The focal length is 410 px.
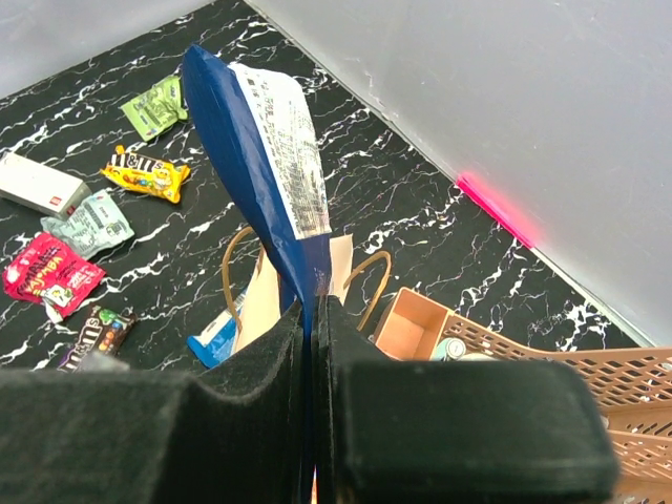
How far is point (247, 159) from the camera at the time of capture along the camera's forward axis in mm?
109

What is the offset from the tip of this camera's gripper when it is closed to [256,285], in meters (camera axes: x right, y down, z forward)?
(-0.061, 0.008, 0.206)

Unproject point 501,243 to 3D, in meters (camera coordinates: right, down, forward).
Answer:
(0.256, -0.020, 0.640)

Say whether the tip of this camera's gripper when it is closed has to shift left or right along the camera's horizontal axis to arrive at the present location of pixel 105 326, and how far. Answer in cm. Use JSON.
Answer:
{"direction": "left", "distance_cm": 27.4}

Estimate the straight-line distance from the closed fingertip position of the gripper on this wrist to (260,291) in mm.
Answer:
211

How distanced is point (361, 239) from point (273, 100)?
0.499 meters

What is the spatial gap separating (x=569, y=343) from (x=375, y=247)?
12.19 inches

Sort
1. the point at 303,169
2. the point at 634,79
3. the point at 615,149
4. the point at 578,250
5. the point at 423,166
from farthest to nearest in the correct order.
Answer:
1. the point at 423,166
2. the point at 578,250
3. the point at 615,149
4. the point at 634,79
5. the point at 303,169

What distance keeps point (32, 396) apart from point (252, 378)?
1.74 inches

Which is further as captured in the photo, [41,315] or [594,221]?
[594,221]

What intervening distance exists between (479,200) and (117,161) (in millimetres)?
553

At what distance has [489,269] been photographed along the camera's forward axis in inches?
24.36

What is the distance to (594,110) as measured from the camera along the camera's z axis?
47.5 centimetres

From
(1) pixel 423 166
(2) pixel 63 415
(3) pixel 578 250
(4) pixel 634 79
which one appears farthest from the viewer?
(1) pixel 423 166

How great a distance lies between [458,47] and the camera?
0.554 m

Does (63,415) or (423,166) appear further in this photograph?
(423,166)

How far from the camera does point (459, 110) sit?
613 mm

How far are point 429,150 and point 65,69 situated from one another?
62.1 centimetres

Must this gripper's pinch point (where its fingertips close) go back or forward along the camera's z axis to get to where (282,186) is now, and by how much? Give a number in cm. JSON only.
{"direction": "back", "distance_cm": 3.5}

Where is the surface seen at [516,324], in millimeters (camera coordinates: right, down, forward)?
(256, 98, 587)

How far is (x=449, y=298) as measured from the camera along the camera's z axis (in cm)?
59.2

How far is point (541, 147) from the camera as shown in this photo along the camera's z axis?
1.812ft

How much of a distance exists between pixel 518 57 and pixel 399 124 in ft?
0.778

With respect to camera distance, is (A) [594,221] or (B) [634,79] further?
(A) [594,221]

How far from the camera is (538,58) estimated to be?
48.6 cm

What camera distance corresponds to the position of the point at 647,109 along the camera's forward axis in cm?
43.7

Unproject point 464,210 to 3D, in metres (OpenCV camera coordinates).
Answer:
(0.204, -0.072, 0.658)
